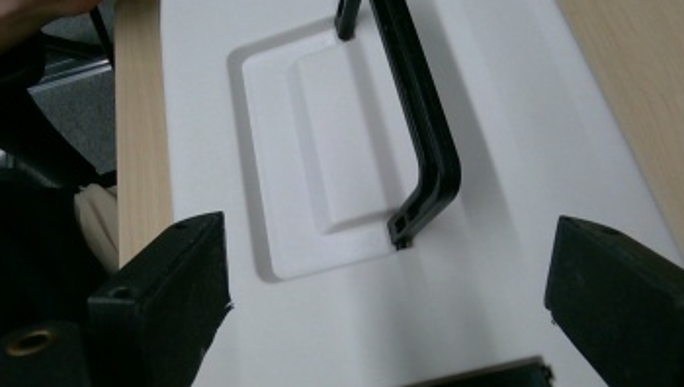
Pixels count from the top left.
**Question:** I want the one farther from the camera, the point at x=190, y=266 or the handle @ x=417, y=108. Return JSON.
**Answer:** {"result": "handle @ x=417, y=108"}

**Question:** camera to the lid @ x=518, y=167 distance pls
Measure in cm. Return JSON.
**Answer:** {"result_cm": 15.4}

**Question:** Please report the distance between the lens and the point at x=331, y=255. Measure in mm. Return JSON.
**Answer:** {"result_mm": 160}

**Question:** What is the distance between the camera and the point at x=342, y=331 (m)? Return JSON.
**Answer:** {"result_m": 0.146}

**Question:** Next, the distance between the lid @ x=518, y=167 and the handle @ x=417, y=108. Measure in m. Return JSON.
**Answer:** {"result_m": 0.051}

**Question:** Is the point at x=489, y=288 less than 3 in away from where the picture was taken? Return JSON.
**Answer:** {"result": false}

